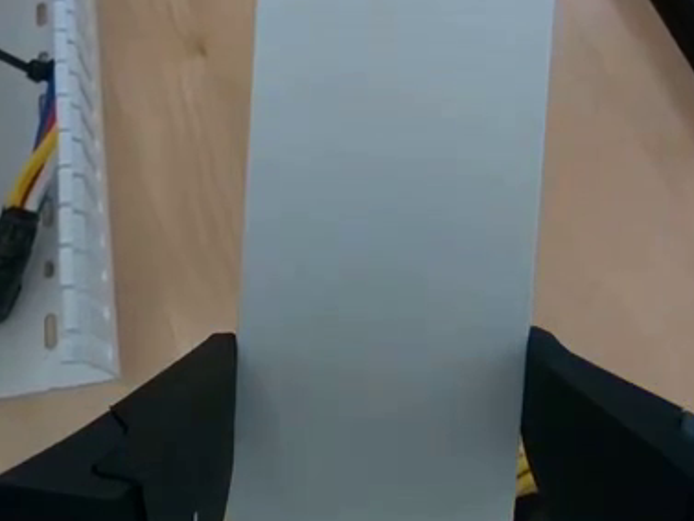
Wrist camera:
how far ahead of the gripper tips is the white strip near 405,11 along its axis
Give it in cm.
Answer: 1.7 cm
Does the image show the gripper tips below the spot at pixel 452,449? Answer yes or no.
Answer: no
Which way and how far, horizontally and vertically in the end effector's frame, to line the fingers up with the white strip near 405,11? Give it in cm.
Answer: 0.5 cm right, then 5.9 cm up
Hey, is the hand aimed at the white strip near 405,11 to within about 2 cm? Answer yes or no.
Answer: no
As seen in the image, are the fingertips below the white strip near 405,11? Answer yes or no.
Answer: yes
